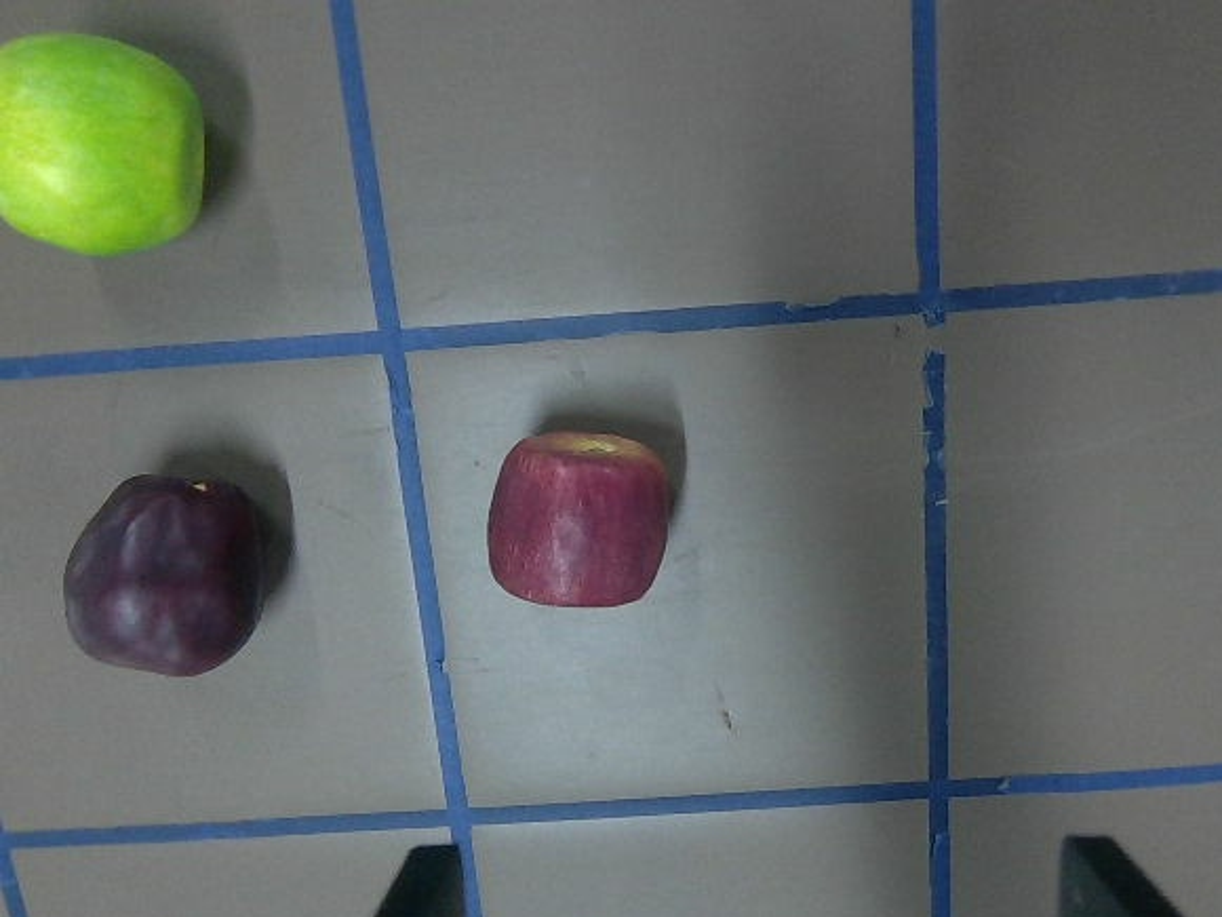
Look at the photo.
- What's the length of the vector from the red apple at <580, 521> to the maroon apple at <167, 576>, in inches? Leave out the unit.
= 6.8
- How broad is the red apple at <580, 521>, in inches? Leave out the unit.
= 2.9
- What is the depth value of the maroon apple at <167, 576>, in inches? Leave out the unit.
= 15.8
